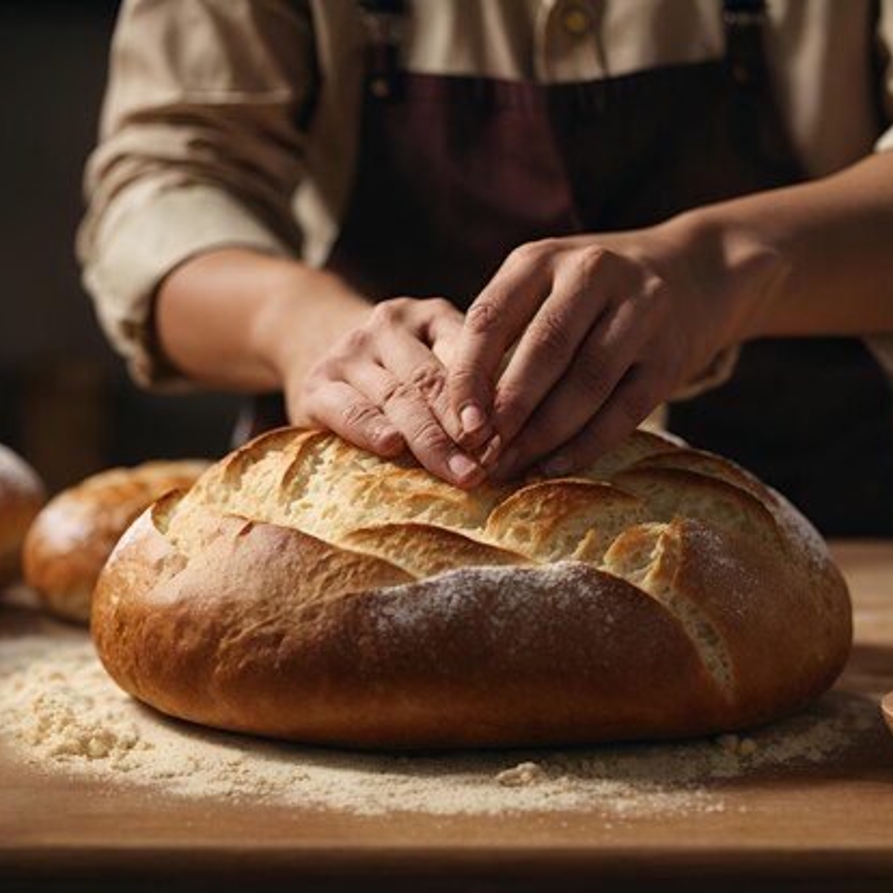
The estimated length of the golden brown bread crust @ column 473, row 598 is 36.1 cm.
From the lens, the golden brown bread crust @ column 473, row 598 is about 108.7 cm away.
